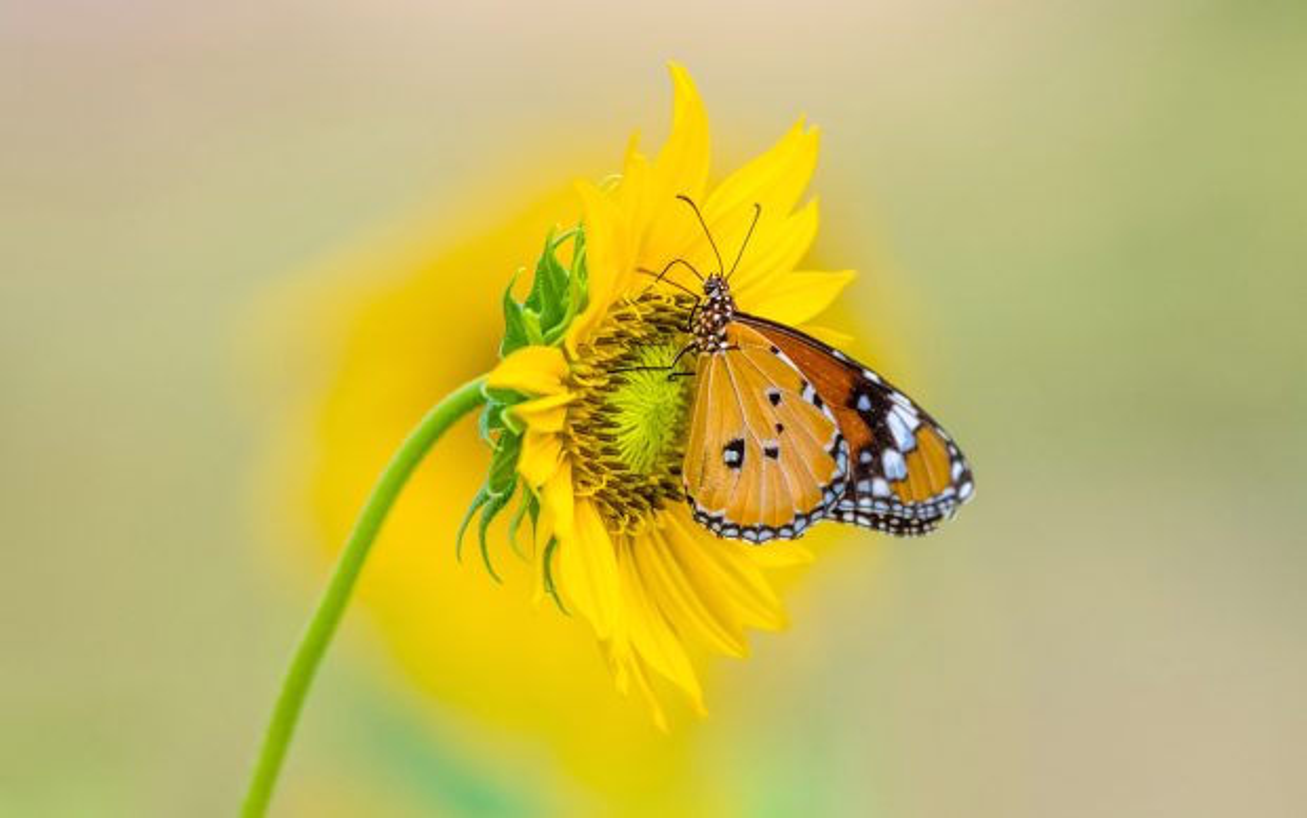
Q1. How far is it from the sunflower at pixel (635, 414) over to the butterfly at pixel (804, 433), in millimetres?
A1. 23 mm

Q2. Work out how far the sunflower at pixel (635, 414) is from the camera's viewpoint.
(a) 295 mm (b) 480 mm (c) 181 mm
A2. a

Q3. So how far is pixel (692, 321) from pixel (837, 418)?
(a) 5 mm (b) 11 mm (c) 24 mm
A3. c

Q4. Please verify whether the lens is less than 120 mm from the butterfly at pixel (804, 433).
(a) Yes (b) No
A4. b

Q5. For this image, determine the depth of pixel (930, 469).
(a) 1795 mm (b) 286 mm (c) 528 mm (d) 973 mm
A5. b

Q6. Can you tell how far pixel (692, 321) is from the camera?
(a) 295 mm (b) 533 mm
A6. a

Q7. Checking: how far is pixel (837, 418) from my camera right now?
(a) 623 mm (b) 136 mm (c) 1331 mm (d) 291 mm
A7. d

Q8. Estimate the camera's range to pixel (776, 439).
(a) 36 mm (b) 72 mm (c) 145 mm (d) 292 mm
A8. d

